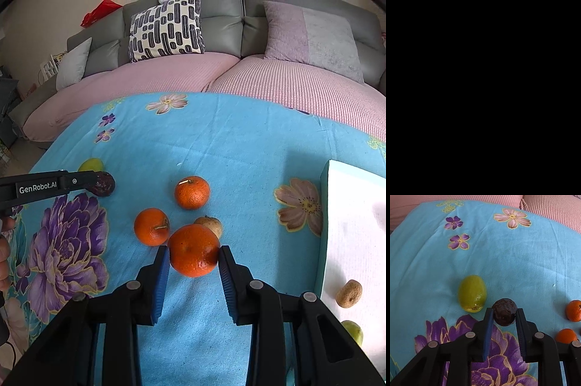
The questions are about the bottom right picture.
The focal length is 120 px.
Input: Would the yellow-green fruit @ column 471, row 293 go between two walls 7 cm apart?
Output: yes
